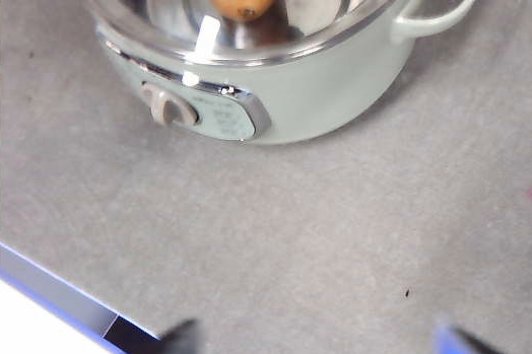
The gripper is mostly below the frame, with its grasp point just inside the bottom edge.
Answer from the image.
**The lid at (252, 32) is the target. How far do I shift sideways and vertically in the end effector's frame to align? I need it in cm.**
Left 5.6 cm and up 9.4 cm.

